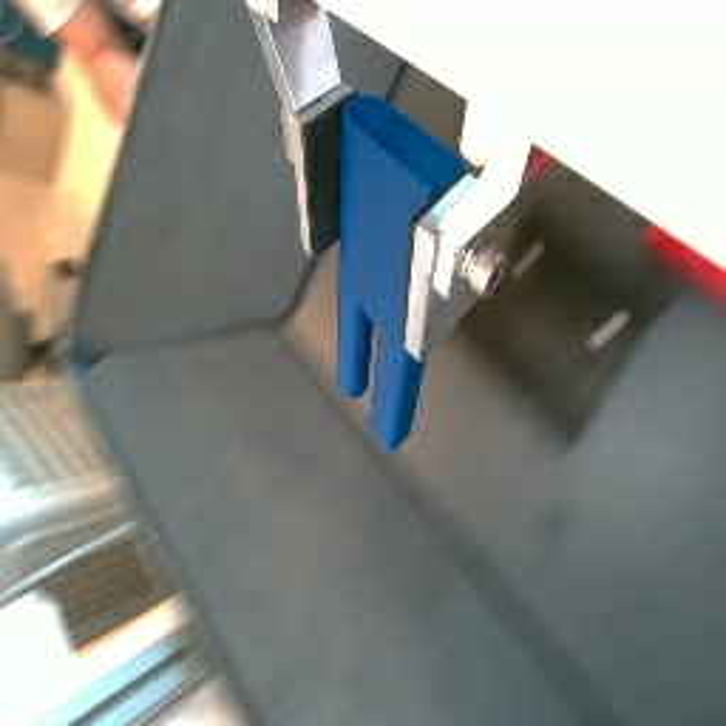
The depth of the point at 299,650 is 37.4cm.
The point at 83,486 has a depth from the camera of 93.4cm.
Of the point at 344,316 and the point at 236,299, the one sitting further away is the point at 236,299.
